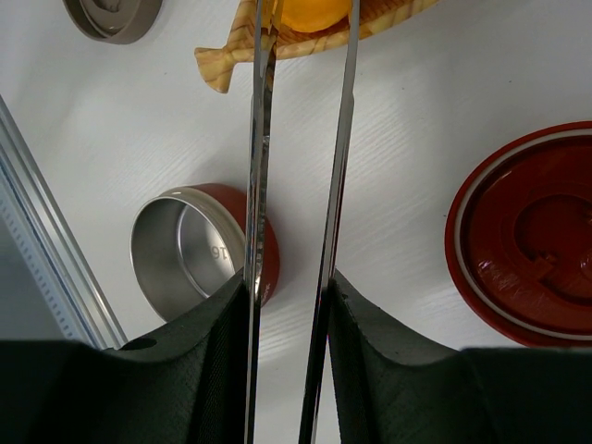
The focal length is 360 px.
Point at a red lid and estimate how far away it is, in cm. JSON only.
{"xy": [519, 227], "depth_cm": 18.9}
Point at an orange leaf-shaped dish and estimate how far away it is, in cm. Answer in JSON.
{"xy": [218, 74], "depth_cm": 20.5}
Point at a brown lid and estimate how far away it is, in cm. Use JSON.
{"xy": [117, 22], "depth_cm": 30.0}
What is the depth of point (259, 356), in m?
0.32
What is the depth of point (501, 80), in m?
0.18
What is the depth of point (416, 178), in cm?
21.6
